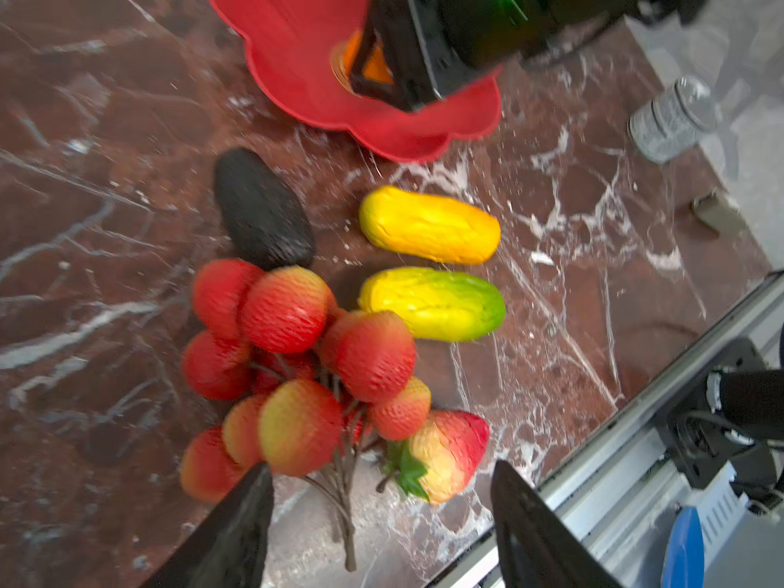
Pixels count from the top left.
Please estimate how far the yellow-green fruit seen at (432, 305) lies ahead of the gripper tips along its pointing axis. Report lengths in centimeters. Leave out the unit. 13.5
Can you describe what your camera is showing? Several pieces of what look like artificial fruit, including a bunch of round red ones on stems, lie on a marble-patterned surface near a red scalloped dish, with another dark gripper reaching over the dish.
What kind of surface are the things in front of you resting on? A reddish-brown marble-patterned surface with white veins.
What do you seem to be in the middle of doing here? It looks like fake fruit is being moved into or out of a red dish.
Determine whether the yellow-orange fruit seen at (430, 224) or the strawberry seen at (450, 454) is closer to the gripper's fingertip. strawberry
